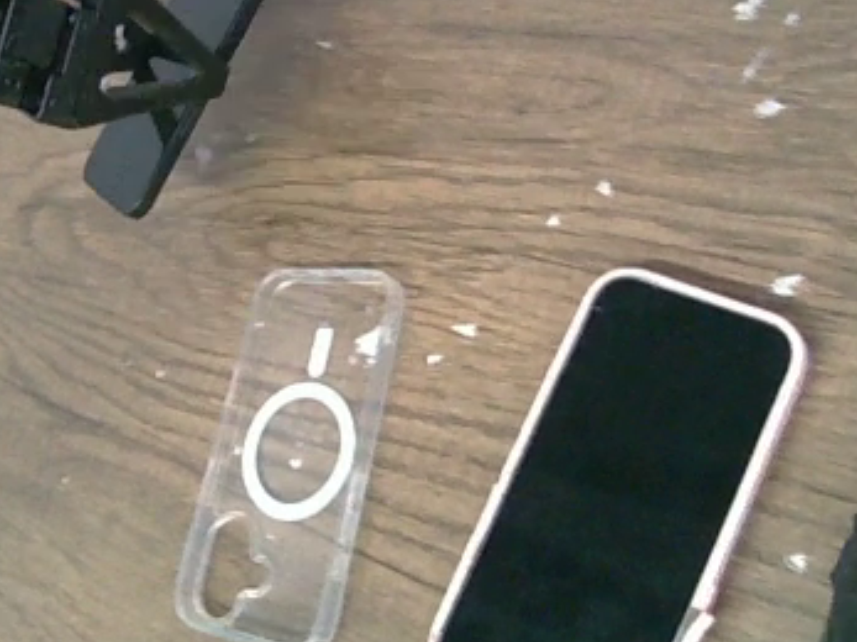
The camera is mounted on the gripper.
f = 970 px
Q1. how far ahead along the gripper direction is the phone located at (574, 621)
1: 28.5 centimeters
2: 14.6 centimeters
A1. 2

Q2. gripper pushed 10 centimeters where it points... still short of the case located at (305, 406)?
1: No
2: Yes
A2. 2

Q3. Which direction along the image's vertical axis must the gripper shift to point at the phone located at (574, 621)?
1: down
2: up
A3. 1

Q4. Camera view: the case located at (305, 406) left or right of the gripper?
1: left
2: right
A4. 1

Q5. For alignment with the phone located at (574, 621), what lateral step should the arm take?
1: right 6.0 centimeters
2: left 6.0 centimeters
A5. 1

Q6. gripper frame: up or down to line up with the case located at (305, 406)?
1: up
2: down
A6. 2

